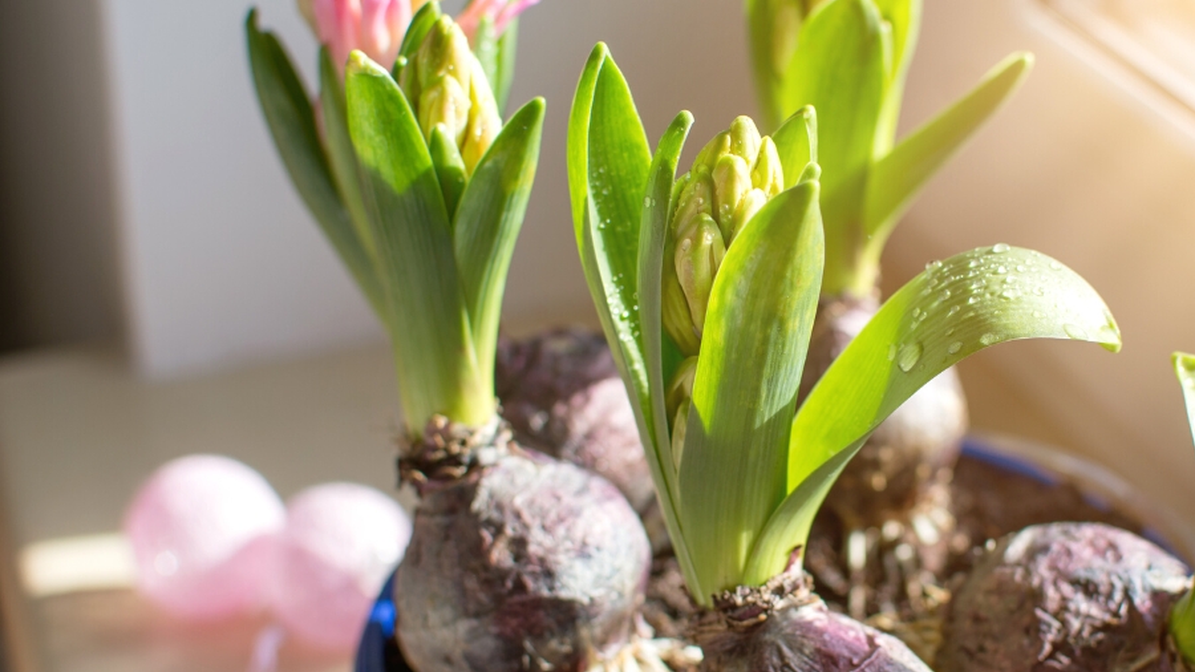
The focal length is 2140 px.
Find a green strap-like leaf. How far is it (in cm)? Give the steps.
Location: (655, 323)
Opposite edges: (671, 122), (687, 582)
Span in the image = sqrt((687 - 671)^2 + (582 - 122)^2) = 460 px
True span: about 8.6 cm
Distance from the camera = focal length * true span / span in the image = 2140 * 8.6 / 460 = 40.0 cm
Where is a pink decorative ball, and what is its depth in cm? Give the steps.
Location: (202, 535)
Opposite edges: (193, 616), (210, 456)
Span in the image = sqrt((210 - 193)^2 + (616 - 456)^2) = 161 px
True span: about 4.6 cm
Distance from the camera = focal length * true span / span in the image = 2140 * 4.6 / 161 = 61.1 cm
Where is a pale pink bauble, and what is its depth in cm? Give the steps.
Location: (336, 561)
Opposite edges: (306, 640), (364, 486)
Span in the image = sqrt((364 - 306)^2 + (640 - 486)^2) = 165 px
True span: about 4.5 cm
Distance from the camera = focal length * true span / span in the image = 2140 * 4.5 / 165 = 58.4 cm
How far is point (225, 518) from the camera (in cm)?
60.1
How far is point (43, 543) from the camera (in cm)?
65.0
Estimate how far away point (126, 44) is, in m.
0.662
